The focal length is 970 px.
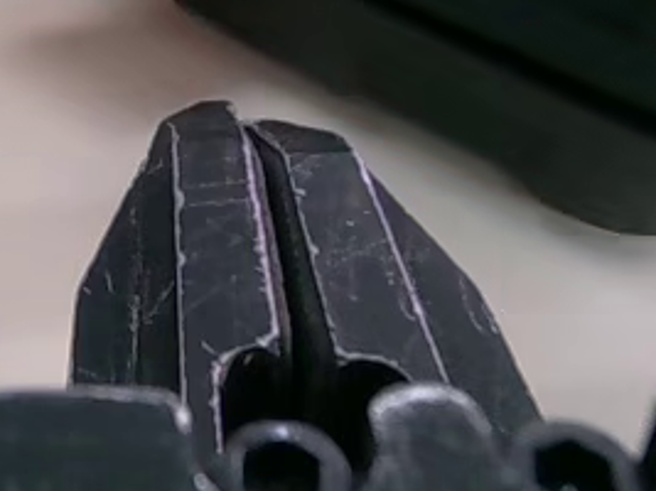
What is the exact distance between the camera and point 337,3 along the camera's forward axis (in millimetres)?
151

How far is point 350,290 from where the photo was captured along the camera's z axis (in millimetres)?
69

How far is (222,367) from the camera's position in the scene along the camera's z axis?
0.062 m

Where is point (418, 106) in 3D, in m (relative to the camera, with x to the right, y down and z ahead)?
(0.015, -0.023, 0.162)

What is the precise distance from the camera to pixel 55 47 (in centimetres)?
16.3

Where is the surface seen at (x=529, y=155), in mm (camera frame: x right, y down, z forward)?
(31, -14, 158)

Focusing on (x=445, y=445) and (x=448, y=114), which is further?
(x=448, y=114)

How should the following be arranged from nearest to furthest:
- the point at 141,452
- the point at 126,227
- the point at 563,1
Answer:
the point at 141,452 → the point at 126,227 → the point at 563,1

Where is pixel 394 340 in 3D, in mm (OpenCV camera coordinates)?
(4, 6, 66)

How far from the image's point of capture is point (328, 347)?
2.57 inches

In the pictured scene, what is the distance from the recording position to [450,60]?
0.149m

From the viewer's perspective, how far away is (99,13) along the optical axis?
0.169 m

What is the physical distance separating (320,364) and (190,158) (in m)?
0.021

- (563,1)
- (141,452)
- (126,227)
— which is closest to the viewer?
(141,452)

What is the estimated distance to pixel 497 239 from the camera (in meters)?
0.161

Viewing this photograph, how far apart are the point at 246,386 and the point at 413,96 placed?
10.3 cm

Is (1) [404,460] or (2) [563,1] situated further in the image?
(2) [563,1]

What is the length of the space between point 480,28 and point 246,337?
92mm

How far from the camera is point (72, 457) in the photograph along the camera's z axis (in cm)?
5.0

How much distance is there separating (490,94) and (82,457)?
112 millimetres

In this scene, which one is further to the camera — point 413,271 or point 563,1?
point 563,1
